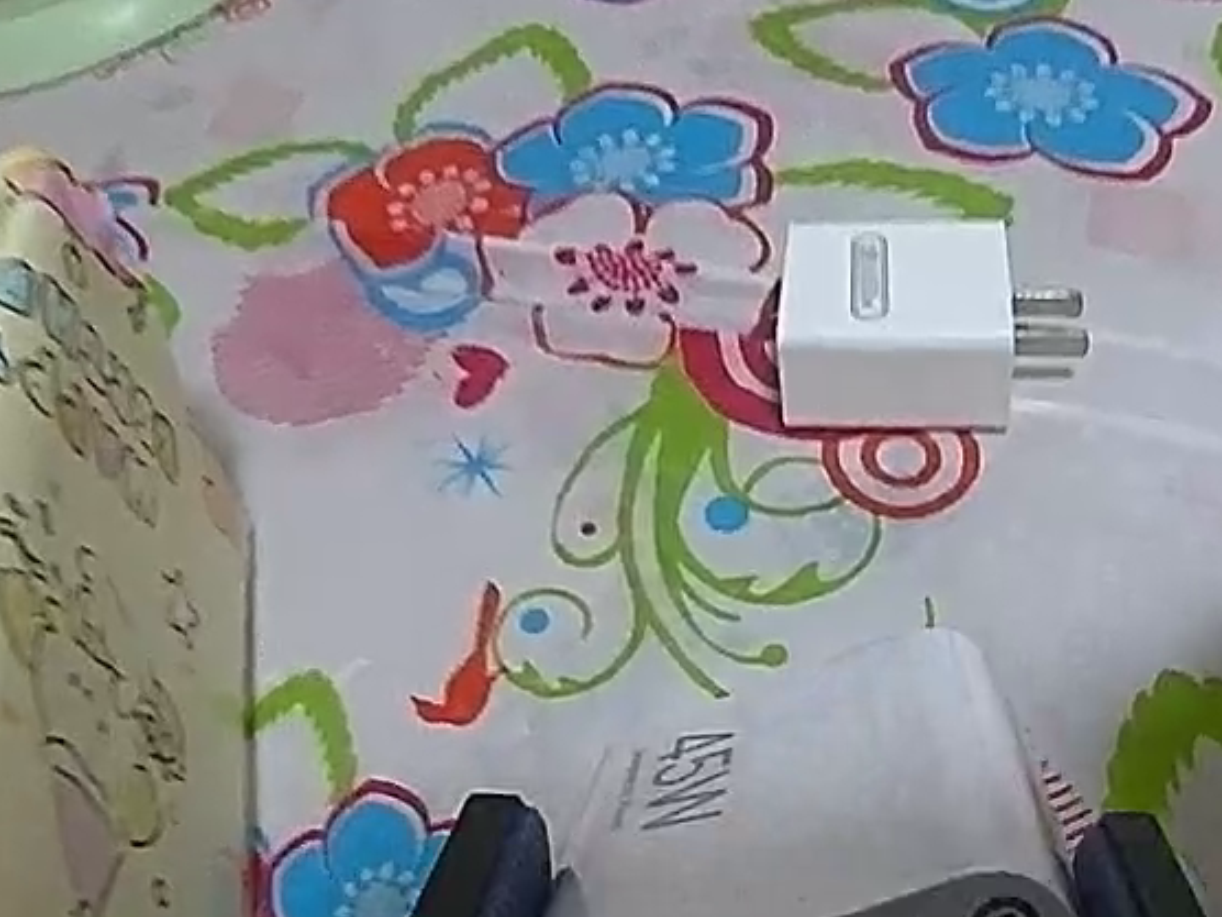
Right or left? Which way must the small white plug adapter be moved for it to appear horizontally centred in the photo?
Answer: left
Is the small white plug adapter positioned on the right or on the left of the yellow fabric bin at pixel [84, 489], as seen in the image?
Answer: right
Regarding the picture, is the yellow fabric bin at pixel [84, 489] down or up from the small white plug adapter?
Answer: down
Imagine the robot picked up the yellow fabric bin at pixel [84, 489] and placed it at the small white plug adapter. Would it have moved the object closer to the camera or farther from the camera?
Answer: farther
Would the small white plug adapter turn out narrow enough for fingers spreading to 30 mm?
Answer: Nope.
